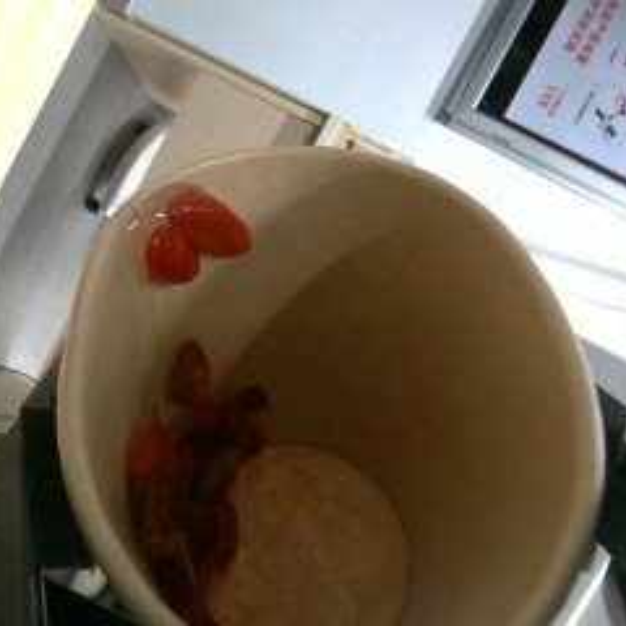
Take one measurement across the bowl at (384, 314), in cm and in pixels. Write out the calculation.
Actual size ≈ 7.0 cm
Opposite edges: (61, 386), (593, 386)
Size in the image = 593 − 61 = 532 px
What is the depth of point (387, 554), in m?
0.135
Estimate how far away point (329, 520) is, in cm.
14.2
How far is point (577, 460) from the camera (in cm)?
7.1
